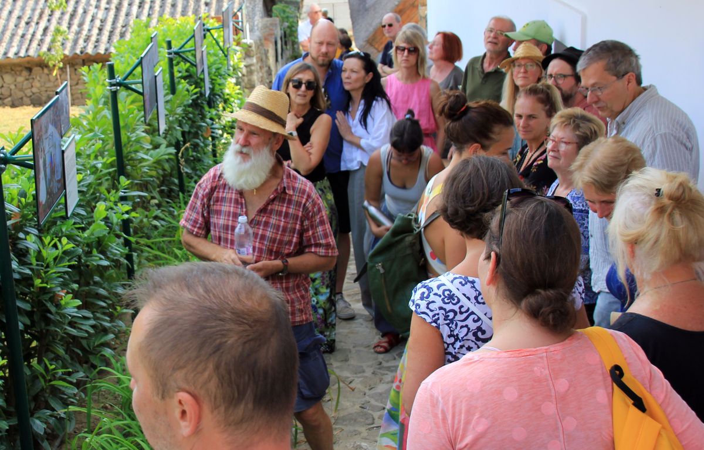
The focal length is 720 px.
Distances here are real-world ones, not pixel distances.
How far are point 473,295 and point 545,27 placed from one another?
14.2 ft

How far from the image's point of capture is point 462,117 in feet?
11.2

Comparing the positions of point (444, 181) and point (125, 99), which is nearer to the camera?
point (444, 181)

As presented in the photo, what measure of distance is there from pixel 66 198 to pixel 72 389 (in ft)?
2.66

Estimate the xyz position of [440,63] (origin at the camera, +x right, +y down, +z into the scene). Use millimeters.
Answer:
(880, -1611, 7133)

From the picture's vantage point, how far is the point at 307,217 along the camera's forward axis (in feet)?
11.1

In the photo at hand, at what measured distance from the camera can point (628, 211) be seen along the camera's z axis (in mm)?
2207

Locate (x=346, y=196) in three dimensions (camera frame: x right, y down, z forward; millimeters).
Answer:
(-44, -224, 5625)

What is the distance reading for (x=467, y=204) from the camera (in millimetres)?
2336

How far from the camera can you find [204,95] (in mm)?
7883

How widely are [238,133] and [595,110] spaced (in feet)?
8.84

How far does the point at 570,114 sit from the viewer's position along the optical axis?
3.64 meters

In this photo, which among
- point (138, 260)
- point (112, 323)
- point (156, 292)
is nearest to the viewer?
point (156, 292)

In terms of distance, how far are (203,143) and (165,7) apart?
1460 cm

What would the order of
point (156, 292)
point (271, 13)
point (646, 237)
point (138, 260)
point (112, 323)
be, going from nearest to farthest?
point (156, 292), point (646, 237), point (112, 323), point (138, 260), point (271, 13)

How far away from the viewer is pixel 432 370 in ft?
7.38

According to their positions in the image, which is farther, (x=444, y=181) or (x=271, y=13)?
(x=271, y=13)

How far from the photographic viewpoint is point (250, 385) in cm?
126

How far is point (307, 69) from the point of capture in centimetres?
480

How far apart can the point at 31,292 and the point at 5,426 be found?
1.88ft

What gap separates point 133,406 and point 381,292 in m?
2.11

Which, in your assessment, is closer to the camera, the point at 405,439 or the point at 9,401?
the point at 405,439

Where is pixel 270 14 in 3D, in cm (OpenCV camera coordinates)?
(-219, -567, 1931)
